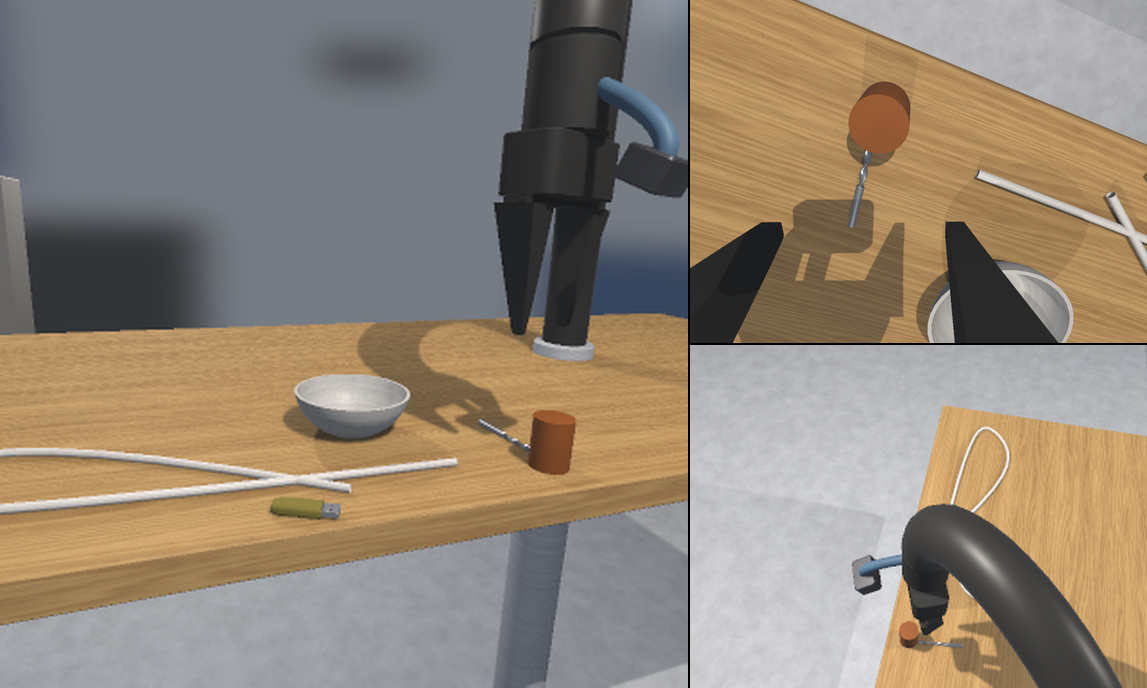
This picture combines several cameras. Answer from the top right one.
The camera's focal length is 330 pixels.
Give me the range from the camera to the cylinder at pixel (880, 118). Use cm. About 18.4 cm
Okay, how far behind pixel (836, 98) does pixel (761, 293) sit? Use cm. About 6.7 cm
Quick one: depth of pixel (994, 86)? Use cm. About 22.2 cm
